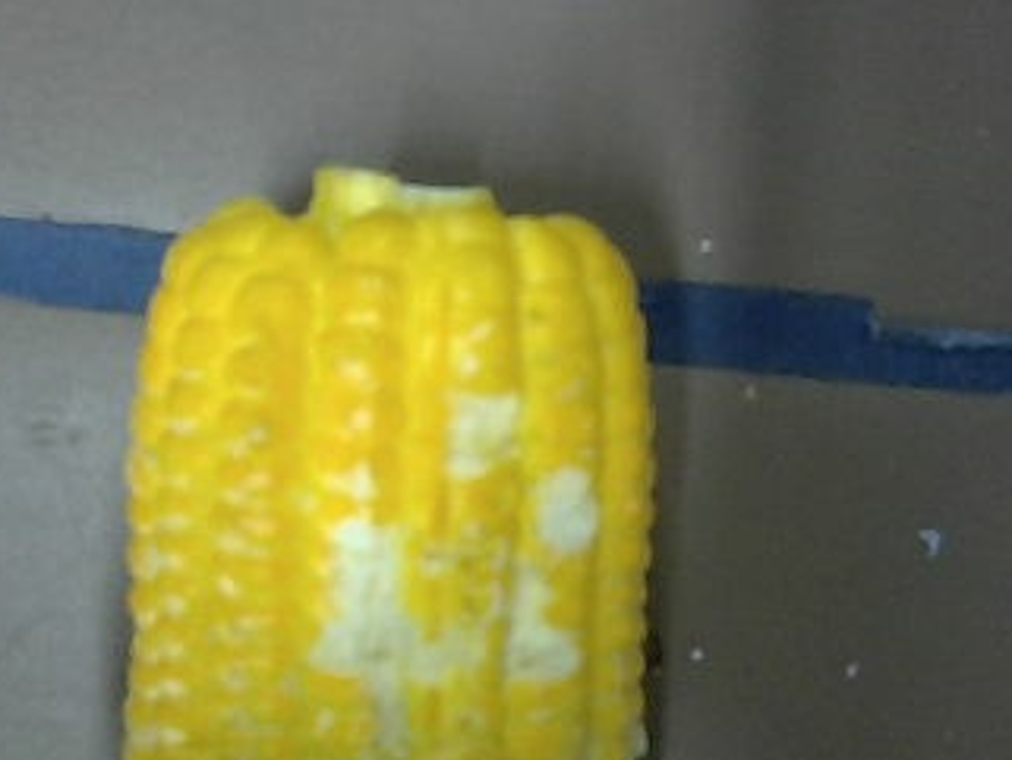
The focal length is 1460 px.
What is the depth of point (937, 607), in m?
0.17
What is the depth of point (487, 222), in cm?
13.8
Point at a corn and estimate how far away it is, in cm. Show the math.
Location: (392, 430)
Opposite edges: (138, 625), (642, 631)
Size in the image = √((642 - 138)² + (631 - 625)²) = 504 px
Real size ≈ 4.8 cm
Distance from the camera = focal length · real size / size in the image = 1460 · 4.8 / 504 = 13.9 cm
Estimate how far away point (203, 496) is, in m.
0.13
